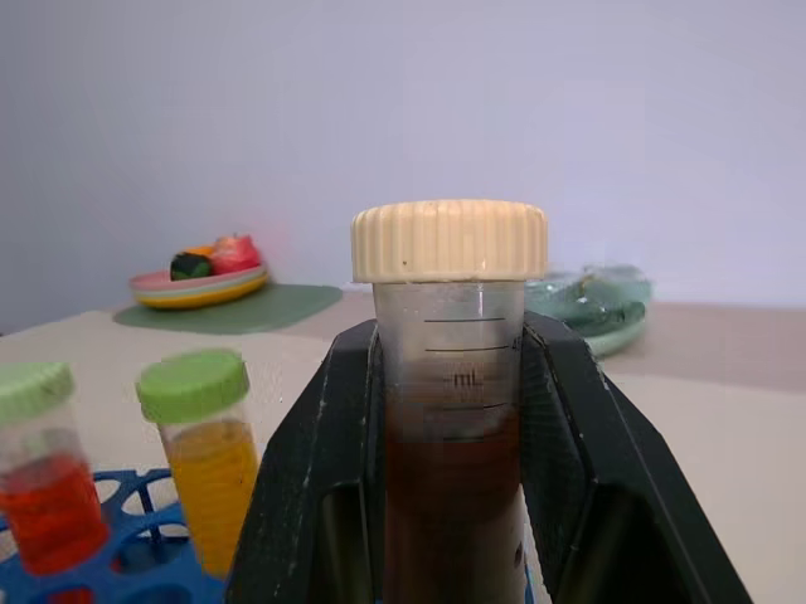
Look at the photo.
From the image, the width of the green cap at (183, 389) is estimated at 3.3 centimeters.
